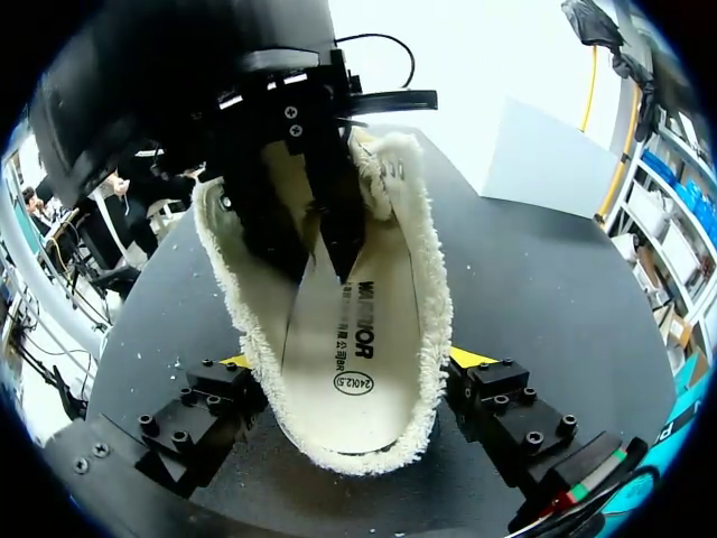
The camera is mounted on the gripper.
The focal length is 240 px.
**Hey, which is nearer the camera, the point at (461, 339) or the point at (466, 404)?
A) the point at (466, 404)
B) the point at (461, 339)**
A) the point at (466, 404)

**please estimate depth for the point at (468, 328)
A) 12 inches
B) 5 inches
C) 1 inch
D) 3 inches**
B) 5 inches

**Tell me the distance between the camera and the point at (530, 131).
A) 8 inches
B) 4 inches**
A) 8 inches

**dist the point at (466, 404) to the point at (461, 339)?
A) 5 inches
B) 3 inches**
B) 3 inches

**How much distance lies between the point at (530, 131) and the point at (257, 386), point to point?
A) 14 inches
B) 27 inches**
A) 14 inches

**How far back from the point at (314, 359) is the point at (210, 265) along the optical axis?
A) 3 inches
B) 14 inches
C) 7 inches
D) 1 inch**
A) 3 inches

